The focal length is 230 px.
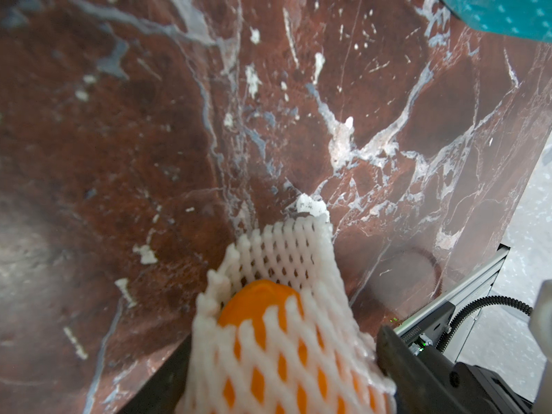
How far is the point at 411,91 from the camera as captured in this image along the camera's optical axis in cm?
12.2

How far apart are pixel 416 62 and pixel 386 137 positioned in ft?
0.12

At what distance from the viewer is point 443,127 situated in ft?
0.49

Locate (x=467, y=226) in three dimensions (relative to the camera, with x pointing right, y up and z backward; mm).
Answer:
(214, -20, -244)

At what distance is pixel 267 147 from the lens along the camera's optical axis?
92 millimetres

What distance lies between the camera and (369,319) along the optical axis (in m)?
0.20

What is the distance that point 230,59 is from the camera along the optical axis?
7.5 centimetres

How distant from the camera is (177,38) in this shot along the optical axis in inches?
2.63

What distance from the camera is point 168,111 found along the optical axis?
0.236 ft

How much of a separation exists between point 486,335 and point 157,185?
657 millimetres

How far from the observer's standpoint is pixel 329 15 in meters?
0.09

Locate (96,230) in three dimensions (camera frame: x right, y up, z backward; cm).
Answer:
(-5.4, -0.7, -7.4)

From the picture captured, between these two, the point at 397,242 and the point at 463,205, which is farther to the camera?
the point at 463,205

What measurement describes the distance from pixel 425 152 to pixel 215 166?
14.0 cm

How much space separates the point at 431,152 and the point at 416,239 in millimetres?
73

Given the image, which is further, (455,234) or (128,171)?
(455,234)

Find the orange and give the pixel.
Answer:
[259,304]

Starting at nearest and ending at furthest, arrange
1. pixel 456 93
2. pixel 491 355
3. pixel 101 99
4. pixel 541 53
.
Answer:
pixel 101 99 < pixel 456 93 < pixel 541 53 < pixel 491 355
